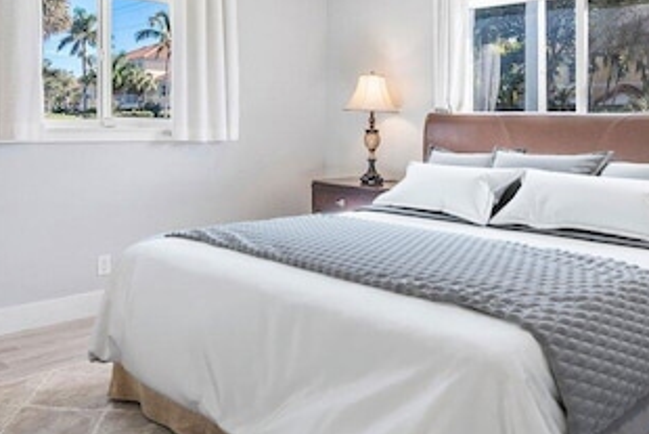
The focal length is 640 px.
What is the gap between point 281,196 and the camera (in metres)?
5.18

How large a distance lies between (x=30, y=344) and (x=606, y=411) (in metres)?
3.18

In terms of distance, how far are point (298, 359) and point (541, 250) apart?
1043 millimetres

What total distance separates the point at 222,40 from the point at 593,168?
268cm

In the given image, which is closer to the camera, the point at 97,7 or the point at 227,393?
the point at 227,393

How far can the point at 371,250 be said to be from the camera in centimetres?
244

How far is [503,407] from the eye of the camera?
142 centimetres

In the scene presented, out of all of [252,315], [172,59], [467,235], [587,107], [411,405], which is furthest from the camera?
[172,59]

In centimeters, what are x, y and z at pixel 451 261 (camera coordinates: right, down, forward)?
(45, 15, 225)

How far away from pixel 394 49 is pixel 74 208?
95.0 inches

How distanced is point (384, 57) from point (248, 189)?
1.44 meters

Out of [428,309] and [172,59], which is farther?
[172,59]

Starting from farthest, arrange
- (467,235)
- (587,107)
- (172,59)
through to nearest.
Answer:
(172,59) > (587,107) > (467,235)

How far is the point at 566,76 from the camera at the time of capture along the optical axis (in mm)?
3784

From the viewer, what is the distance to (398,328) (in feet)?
5.61

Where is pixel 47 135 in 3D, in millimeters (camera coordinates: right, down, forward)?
(-1605, -504, 4060)

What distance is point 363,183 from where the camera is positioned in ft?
14.8

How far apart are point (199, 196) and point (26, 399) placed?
1.94 metres

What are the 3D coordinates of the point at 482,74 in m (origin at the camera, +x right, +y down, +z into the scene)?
(1.10, -0.99, 4.27)

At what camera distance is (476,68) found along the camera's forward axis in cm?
431

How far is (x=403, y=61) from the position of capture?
15.4 feet

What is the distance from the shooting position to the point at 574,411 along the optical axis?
5.01 feet

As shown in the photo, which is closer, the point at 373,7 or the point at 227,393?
the point at 227,393
